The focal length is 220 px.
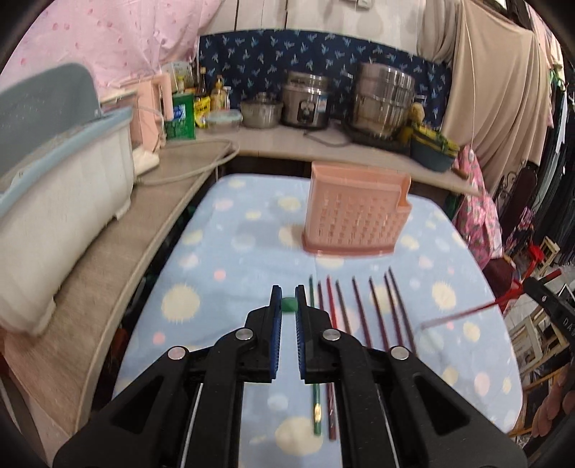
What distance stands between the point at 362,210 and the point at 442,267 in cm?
24.4

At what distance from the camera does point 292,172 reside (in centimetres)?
78.1

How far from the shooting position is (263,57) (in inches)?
35.20

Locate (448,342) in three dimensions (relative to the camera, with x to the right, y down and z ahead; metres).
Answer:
(0.260, 0.177, 0.257)

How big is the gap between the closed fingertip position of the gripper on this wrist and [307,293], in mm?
207

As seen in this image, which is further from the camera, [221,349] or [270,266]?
[270,266]

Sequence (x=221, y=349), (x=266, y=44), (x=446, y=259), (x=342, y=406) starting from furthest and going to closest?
1. (x=266, y=44)
2. (x=446, y=259)
3. (x=221, y=349)
4. (x=342, y=406)

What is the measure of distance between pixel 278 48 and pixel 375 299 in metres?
1.21

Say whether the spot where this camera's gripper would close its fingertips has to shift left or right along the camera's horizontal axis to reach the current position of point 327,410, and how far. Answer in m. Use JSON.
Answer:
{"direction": "right", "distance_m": 0.047}

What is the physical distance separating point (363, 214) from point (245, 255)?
0.21 m

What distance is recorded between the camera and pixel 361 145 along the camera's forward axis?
848mm

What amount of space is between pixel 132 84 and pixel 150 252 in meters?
0.53

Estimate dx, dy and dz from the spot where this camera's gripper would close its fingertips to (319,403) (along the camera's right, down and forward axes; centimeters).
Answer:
(3.7, 16.6, 7.3)

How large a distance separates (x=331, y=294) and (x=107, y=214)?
0.39 m

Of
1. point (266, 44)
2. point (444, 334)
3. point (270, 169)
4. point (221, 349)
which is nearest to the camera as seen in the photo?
point (221, 349)

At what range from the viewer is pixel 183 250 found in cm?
36.9

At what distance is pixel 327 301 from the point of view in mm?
319

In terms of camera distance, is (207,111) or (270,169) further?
(207,111)

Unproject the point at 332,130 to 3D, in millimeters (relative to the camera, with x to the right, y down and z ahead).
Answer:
(214, -502, 980)

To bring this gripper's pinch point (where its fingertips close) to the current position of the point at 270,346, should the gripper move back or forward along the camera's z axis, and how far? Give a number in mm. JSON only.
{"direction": "back", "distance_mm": 59}

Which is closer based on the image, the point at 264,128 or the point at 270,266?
the point at 270,266

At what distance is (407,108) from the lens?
73.6 centimetres

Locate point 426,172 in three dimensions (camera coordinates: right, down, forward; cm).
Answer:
(54.9, -24.1, 73.5)

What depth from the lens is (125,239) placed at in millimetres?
287

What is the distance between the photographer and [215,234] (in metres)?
0.41

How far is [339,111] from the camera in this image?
1.09 metres

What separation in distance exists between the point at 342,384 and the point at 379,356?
0.073ft
